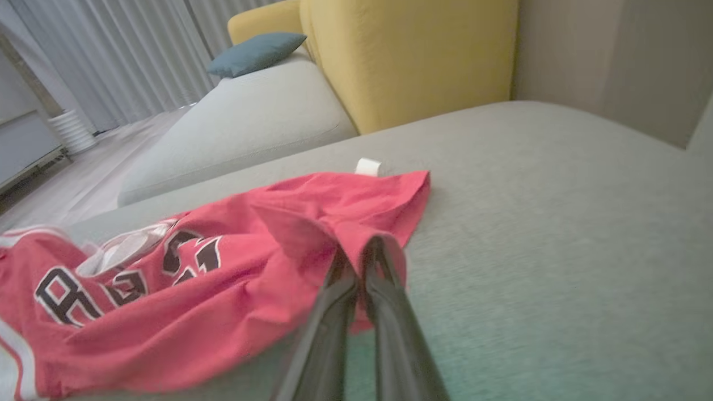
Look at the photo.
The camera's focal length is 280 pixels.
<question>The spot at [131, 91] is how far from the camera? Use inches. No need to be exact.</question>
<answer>129 in</answer>
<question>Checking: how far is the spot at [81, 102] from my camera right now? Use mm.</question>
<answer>3228 mm</answer>
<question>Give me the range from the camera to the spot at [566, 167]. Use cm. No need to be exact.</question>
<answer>26 cm</answer>
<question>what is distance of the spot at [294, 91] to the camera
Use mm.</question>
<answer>879 mm</answer>
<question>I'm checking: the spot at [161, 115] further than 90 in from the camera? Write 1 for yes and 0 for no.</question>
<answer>1</answer>
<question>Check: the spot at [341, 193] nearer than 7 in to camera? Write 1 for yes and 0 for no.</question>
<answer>0</answer>
